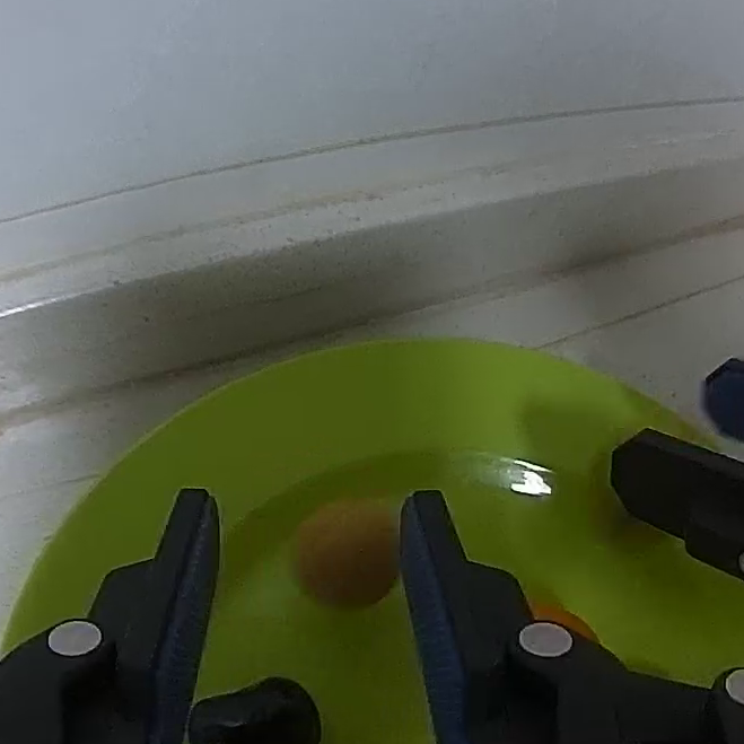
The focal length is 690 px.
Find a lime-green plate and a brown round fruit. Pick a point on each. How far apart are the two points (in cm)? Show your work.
Lime-green plate: at (206, 449), depth ≈ 17.8 cm
Brown round fruit: at (347, 553), depth ≈ 16.6 cm
Gap across the image ≈ 4.4 cm
Depth gap = 17.8 - 16.6 = 1.2 cm
Distance = √(gap across the image² + depth gap²) = √(4.4² + 1.2²) = 4.6 cm
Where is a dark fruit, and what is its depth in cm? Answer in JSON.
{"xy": [256, 737], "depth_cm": 12.4}
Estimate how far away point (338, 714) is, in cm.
14.6
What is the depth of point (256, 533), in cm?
17.2
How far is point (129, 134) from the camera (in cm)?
16.5
